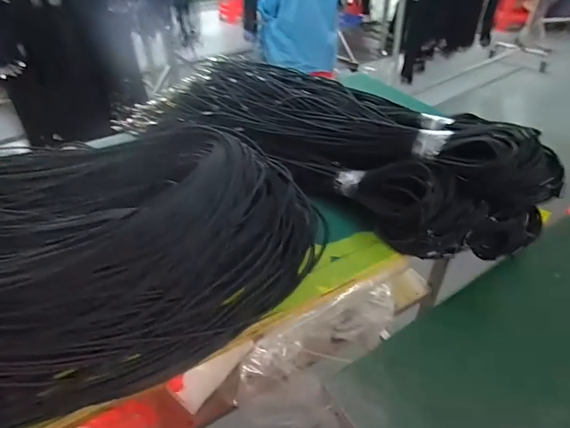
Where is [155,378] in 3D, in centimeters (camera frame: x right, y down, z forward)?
(-14.4, 18.3, 42.9)

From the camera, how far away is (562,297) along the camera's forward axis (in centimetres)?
56.0

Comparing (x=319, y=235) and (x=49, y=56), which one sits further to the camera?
(x=49, y=56)

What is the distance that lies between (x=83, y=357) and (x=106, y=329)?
0.117 feet

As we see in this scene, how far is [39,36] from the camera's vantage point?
1.559 m

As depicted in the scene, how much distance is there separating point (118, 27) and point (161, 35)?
0.273 meters

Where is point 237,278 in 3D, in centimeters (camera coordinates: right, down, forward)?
(-5.7, 7.9, 46.6)

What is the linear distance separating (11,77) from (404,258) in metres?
1.716

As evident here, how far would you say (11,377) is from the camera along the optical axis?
40.4 centimetres

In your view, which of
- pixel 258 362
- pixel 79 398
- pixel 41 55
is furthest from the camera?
pixel 41 55

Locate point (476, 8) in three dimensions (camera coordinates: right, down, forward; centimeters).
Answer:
(121.5, -130.3, 239.6)

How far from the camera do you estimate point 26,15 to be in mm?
1511

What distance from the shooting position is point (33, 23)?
1540 mm

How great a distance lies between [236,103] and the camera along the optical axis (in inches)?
30.62

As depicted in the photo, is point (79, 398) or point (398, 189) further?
point (398, 189)

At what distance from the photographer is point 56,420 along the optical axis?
1.282 feet

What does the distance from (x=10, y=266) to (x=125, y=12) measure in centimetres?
164.4

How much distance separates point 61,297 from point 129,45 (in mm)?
1687

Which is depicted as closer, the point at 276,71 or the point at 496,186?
the point at 496,186

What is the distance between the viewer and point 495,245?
52.9 centimetres

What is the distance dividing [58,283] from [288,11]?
7.960 feet

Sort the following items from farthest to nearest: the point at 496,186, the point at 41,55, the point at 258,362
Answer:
the point at 41,55
the point at 258,362
the point at 496,186

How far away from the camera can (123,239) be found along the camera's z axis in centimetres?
43.7
